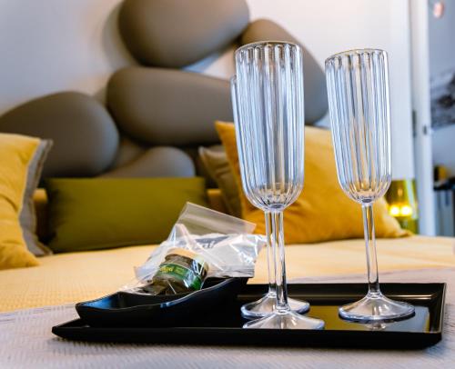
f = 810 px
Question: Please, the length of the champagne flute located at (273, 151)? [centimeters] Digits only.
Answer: 21.9

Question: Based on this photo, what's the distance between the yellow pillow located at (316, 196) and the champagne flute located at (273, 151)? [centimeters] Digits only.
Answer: 69.4

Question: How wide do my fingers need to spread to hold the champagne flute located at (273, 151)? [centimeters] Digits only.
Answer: 4.8

